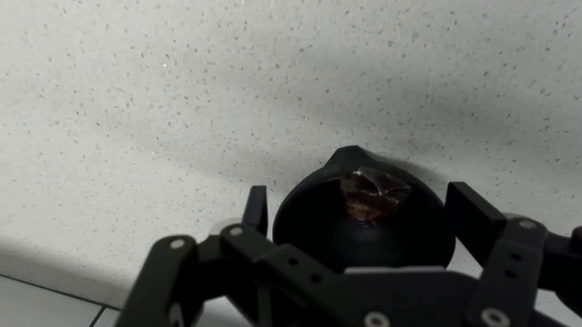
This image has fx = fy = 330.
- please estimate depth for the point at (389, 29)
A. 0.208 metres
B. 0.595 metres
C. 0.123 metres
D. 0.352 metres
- A
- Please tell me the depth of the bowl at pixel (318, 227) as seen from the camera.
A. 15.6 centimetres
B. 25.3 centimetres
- B
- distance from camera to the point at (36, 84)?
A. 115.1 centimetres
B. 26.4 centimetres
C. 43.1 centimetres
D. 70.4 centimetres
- B
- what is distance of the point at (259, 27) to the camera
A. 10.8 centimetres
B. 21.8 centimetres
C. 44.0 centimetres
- B
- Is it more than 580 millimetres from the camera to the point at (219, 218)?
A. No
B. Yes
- A
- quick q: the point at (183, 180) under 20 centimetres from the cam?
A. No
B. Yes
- A
